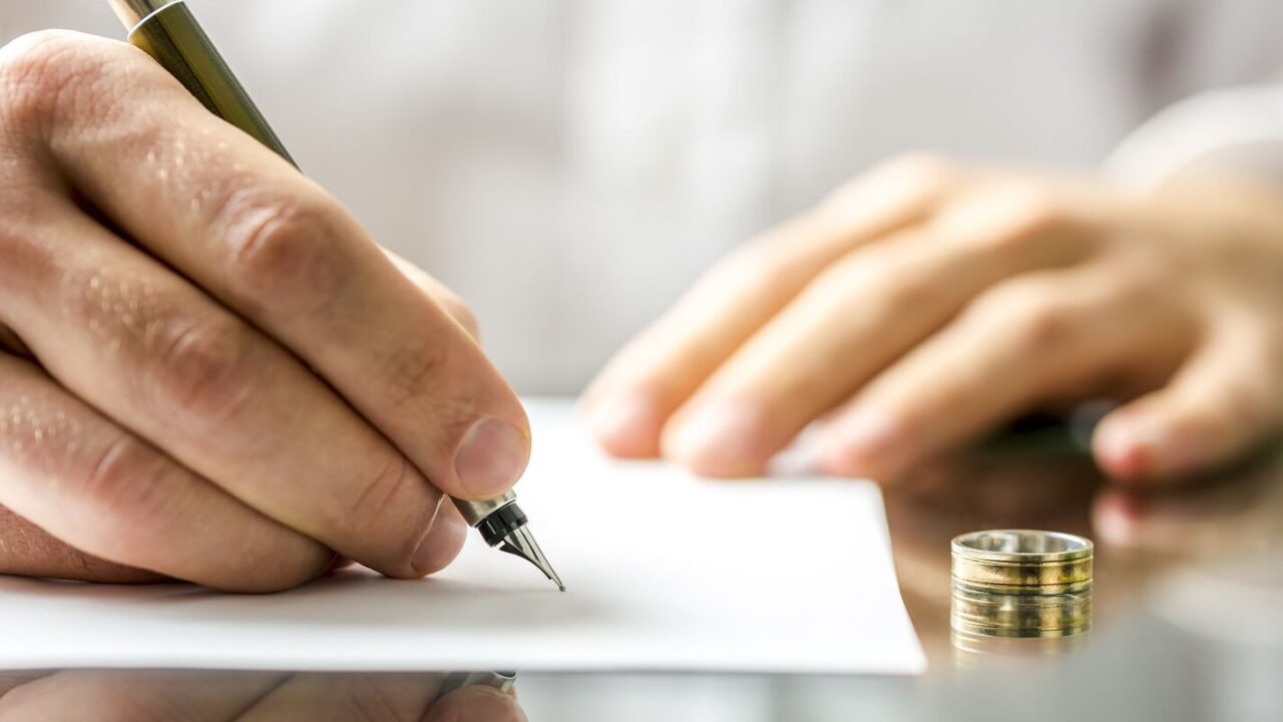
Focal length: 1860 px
In this photo, does the wedding ring at (1021, 585) lie less than 13 centimetres from the point the shot was taken from?

no

The wedding ring at (1021, 585) to pixel (453, 468), how far, in centimeters? Round it. Write numbers in words.

nine centimetres

How far does pixel (453, 468) lie from the point of view of this shot, in centimeters? Round it. Write numbers in words.

twenty-nine centimetres

From the camera, how far is pixel (77, 264), in centimeters? Round it. Write numbers in words.

twenty-eight centimetres

Calculate the distance from pixel (59, 397) to pixel (58, 255). Answer in centimeters. Round it. Write numbers in words.

two centimetres

Depth to pixel (58, 255), please. Answer in centimeters. Round it. Write numbers in words.

twenty-eight centimetres

